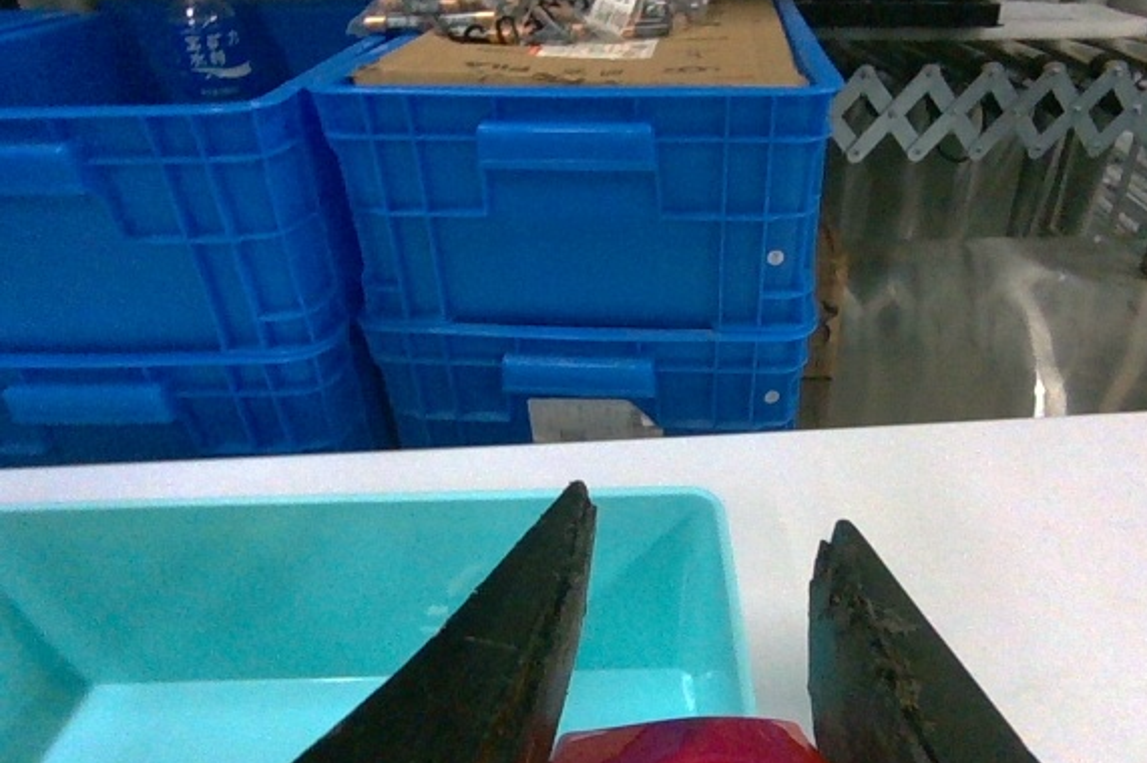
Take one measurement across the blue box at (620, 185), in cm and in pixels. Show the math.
Real size ~ 29.4 cm
Edge pixels: (355, 221), (823, 158)
Size in the image = sqrt((823 - 355)**2 + (221 - 158)**2) = 472 px
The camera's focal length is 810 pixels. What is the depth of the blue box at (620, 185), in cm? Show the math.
Distance = focal length * real size / size in the image = 810 * 29.4 / 472 = 50.5 cm
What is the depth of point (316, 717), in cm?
34.4
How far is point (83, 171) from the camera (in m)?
0.441
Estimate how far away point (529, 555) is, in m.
0.085
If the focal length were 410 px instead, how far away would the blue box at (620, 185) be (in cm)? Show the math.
Distance = focal length * real size / size in the image = 410 * 29.4 / 472 = 25.5 cm
